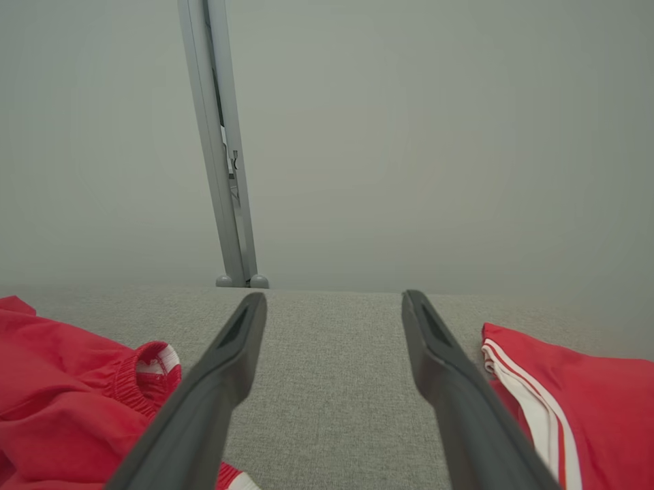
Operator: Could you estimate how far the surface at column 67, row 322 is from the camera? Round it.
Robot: The image puts the surface at column 67, row 322 at a depth of 35cm.
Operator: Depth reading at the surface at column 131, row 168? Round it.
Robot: The z-distance from the camera to the surface at column 131, row 168 is 67cm.
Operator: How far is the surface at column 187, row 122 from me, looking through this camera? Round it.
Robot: The surface at column 187, row 122 lies at roughly 63cm from the camera.
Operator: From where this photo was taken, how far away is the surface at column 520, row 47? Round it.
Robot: From the lens, the surface at column 520, row 47 is about 52cm away.
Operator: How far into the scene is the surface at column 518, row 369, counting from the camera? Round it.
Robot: From the look of it, the surface at column 518, row 369 is 24cm from the camera.
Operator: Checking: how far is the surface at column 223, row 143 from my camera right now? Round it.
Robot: The z-distance from the camera to the surface at column 223, row 143 is 65cm.
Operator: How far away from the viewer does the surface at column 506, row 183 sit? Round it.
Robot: The estimated depth of the surface at column 506, row 183 from the camera is 59cm.
